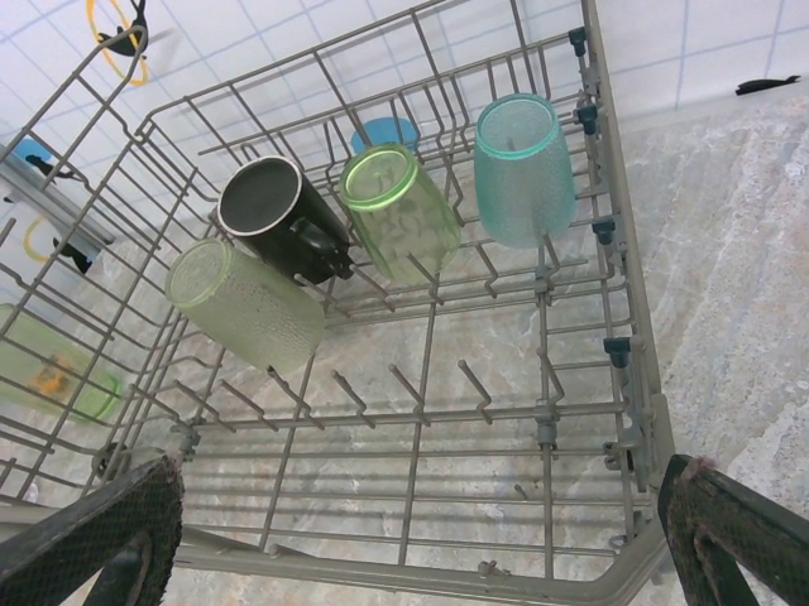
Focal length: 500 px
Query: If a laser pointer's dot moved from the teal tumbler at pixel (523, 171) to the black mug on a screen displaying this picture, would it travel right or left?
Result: Left
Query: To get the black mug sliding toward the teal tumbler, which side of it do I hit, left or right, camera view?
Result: Left
